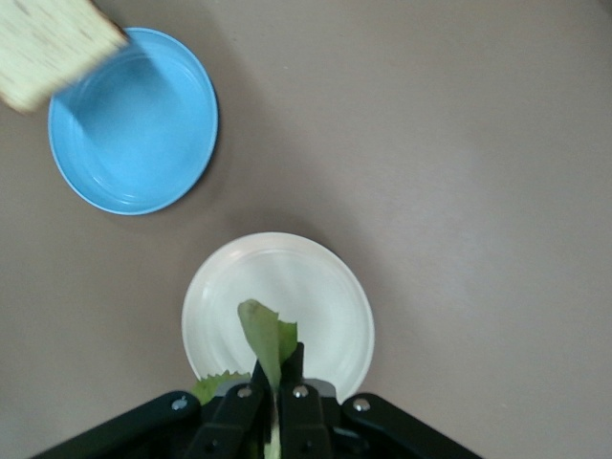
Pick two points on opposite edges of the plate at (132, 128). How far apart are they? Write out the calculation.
Actual size ≈ 19.6 cm
Edge pixels: (72, 188), (203, 67)
Size in the image = √((203 − 72)² + (188 − 67)²) = 178 px
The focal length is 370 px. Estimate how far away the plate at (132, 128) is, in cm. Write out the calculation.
Depth = focal length × actual size ÷ size in the image = 370 × 19.6 ÷ 178 = 40.7 cm
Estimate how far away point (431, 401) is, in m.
0.376
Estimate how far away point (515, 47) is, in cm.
35.5
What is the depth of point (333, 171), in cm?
38.5
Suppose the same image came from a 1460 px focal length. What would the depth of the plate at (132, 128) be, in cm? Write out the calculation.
Depth = focal length × actual size ÷ size in the image = 1460 × 19.6 ÷ 178 = 160.8 cm
